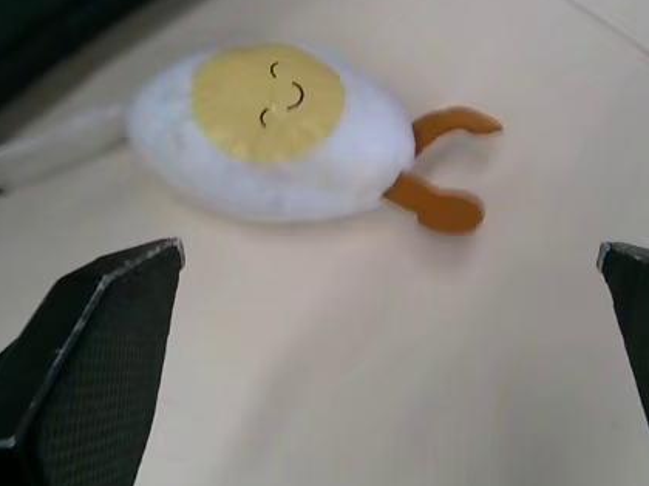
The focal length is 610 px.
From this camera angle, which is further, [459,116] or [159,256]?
[459,116]

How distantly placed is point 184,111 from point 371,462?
0.362 feet

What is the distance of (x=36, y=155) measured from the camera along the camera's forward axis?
0.596ft

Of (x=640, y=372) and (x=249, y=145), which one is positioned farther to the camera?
(x=249, y=145)

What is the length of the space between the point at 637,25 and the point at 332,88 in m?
0.131

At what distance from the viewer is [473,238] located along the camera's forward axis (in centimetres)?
18.6

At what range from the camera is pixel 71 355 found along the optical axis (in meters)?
0.065

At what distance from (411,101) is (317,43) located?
3.8 centimetres

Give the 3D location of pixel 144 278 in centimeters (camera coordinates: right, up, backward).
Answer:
(-2.5, -0.5, -8.6)

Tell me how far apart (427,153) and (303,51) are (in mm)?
51

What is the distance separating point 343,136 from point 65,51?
92mm

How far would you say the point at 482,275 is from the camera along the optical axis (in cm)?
18.2

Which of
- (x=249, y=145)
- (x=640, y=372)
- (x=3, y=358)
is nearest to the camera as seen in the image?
(x=3, y=358)

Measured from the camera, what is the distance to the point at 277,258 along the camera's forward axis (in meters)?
0.181

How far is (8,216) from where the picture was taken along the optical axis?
17.5 centimetres

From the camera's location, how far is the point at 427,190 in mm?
186

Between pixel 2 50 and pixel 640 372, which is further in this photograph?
pixel 2 50

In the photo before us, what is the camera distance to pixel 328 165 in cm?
17.5

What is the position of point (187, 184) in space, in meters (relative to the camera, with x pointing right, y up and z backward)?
(-0.040, 0.017, -0.178)

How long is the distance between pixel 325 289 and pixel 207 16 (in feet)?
0.335

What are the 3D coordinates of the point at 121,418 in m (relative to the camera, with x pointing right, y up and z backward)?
(-0.025, -0.022, -0.077)

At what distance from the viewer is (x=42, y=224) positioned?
0.576ft

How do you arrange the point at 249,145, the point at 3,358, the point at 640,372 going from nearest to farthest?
the point at 3,358 → the point at 640,372 → the point at 249,145
